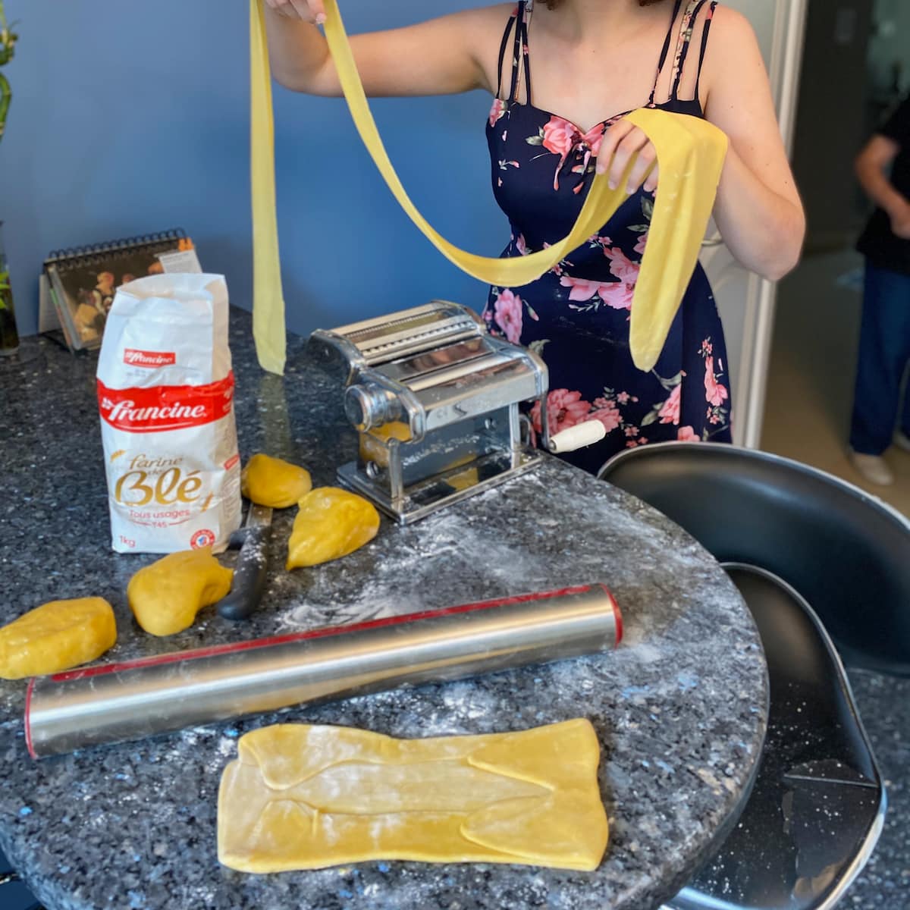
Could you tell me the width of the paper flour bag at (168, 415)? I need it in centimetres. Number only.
9.7
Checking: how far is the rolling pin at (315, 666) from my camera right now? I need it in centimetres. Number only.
96.1
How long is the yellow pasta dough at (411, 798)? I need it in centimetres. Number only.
23.9
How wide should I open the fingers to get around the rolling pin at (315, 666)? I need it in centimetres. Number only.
4.4
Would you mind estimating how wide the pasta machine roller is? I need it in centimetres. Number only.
18.4
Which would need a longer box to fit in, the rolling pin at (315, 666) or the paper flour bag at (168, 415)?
rolling pin
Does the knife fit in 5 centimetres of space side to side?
yes
